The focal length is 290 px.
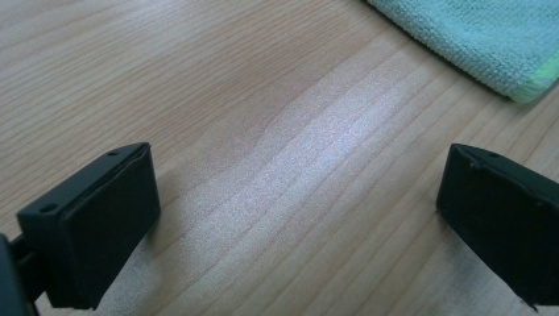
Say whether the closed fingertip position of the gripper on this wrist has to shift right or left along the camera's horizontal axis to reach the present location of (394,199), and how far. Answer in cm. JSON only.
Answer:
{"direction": "right", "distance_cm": 3.5}

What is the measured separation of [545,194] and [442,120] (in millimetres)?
57

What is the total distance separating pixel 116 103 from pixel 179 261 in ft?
0.218

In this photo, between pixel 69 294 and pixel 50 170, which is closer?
pixel 69 294

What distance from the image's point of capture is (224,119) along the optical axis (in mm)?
109

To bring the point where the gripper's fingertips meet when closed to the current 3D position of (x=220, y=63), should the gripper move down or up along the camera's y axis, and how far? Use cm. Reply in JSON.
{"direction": "up", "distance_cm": 3.5}

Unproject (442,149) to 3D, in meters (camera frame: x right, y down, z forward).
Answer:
(0.060, -0.003, 0.105)

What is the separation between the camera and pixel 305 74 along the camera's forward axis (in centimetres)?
11.7

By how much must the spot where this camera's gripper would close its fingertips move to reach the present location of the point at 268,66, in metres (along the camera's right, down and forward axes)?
(-0.009, -0.033, 0.011)

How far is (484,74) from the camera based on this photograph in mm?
112

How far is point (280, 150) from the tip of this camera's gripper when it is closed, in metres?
0.006

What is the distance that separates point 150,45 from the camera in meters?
0.122

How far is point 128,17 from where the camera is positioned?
0.421 ft

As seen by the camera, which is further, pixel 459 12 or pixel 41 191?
pixel 459 12

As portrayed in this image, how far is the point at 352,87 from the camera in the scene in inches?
4.53

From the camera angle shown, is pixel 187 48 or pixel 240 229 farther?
pixel 187 48

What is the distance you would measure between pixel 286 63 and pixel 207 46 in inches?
1.38

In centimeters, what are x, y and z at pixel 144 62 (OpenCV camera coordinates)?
(-5.6, -4.0, 11.9)

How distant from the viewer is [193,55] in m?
0.120

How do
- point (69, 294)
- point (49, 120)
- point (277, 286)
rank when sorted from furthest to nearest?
point (49, 120), point (277, 286), point (69, 294)

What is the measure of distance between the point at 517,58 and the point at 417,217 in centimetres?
7.5

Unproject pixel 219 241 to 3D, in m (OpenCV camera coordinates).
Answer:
(-0.019, 0.027, 0.091)

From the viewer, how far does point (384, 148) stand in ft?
0.344

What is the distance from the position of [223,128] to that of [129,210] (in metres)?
0.047

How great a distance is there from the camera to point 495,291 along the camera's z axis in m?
0.087

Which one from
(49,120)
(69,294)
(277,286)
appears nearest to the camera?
(69,294)

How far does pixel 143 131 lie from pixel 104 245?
0.178 ft
